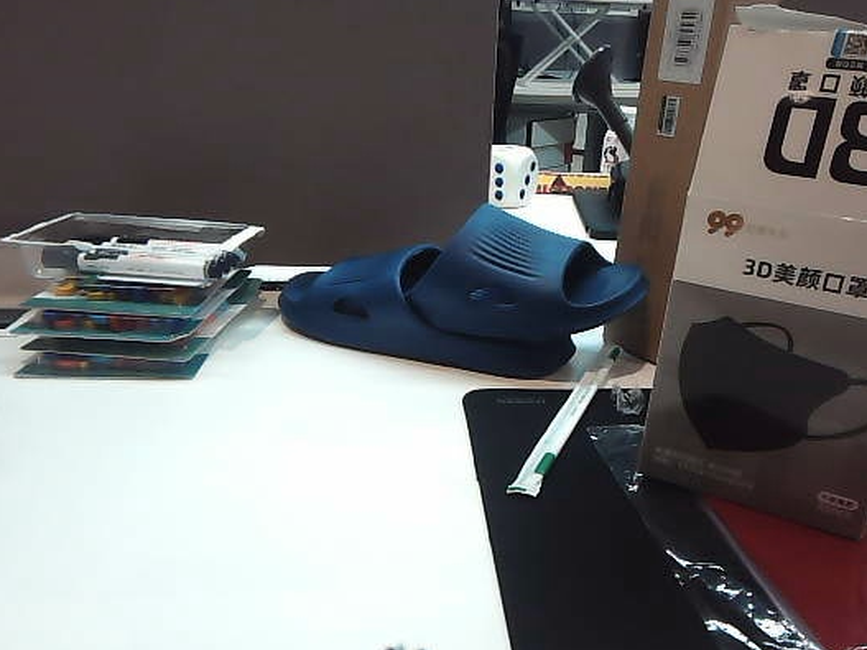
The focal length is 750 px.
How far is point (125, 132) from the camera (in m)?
0.699
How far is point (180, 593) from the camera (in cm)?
35.3
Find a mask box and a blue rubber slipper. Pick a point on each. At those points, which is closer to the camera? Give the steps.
Mask box: pixel (848, 134), depth ~ 33.8 cm
Blue rubber slipper: pixel (507, 280), depth ~ 56.5 cm
Depths: 33.8 < 56.5
Answer: mask box
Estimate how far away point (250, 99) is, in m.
0.695
